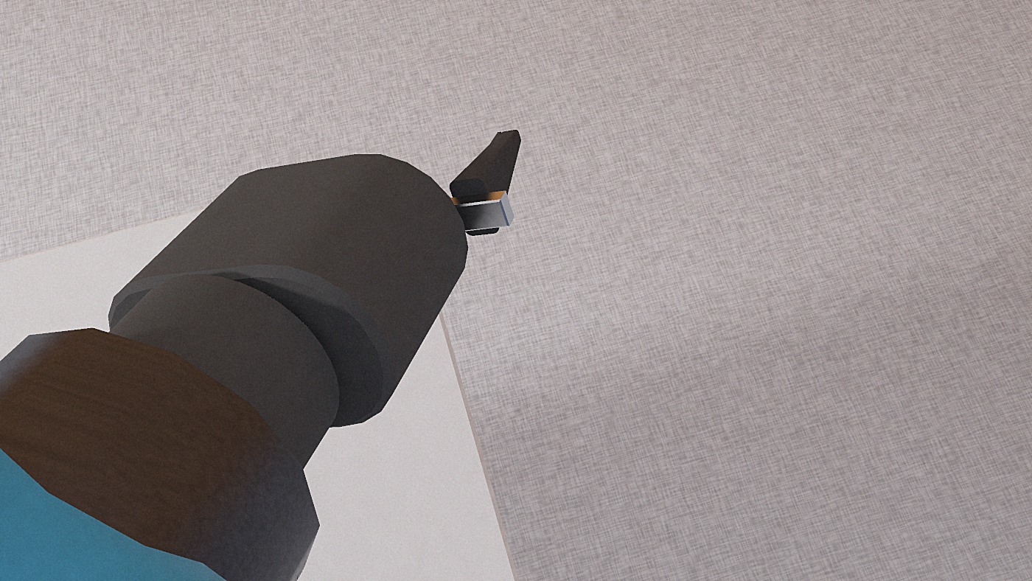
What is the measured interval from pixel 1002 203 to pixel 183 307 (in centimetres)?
128.7

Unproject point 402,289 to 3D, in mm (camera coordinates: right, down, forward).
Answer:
(-28, 0, 243)

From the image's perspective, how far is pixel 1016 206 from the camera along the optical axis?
1.281 meters

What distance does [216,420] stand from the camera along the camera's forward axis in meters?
0.187

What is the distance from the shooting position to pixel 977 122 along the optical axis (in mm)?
1330

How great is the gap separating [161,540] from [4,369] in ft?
0.171

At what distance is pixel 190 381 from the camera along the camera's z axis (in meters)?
0.189

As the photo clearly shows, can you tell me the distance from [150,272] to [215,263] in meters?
0.020

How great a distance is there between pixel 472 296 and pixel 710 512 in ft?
1.287

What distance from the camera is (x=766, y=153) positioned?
1.316 metres

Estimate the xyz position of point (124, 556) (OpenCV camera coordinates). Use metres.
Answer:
(-0.063, 0.042, 0.156)

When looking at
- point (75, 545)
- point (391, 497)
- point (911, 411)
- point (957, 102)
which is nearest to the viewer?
point (75, 545)

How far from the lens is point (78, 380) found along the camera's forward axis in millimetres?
182

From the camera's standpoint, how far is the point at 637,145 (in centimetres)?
132.3

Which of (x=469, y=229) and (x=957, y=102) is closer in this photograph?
(x=469, y=229)

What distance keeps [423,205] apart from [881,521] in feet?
3.337

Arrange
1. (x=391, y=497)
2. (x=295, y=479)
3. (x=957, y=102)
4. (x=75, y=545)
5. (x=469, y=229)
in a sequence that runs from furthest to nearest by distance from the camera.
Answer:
(x=957, y=102)
(x=391, y=497)
(x=469, y=229)
(x=295, y=479)
(x=75, y=545)

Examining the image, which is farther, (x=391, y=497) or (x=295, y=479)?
(x=391, y=497)

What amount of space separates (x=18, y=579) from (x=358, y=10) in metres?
1.358

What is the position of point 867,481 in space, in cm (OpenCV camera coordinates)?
(41.4, 22.4, 114.7)

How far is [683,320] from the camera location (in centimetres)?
122.6

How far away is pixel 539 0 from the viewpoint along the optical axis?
1.417m

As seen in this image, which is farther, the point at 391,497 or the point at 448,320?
the point at 448,320
